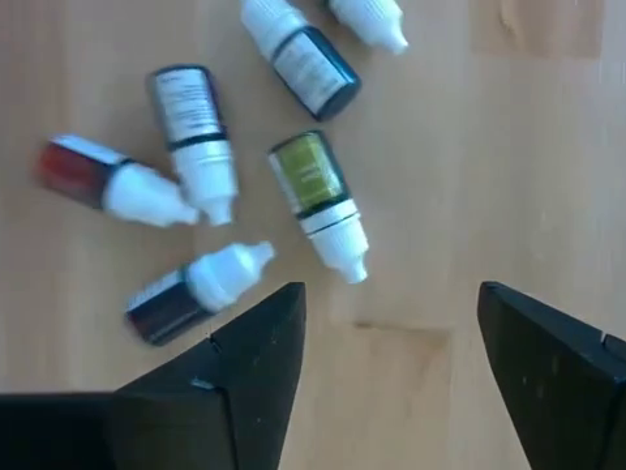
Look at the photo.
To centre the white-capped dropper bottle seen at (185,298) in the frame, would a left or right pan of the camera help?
left
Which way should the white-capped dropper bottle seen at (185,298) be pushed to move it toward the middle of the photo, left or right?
right
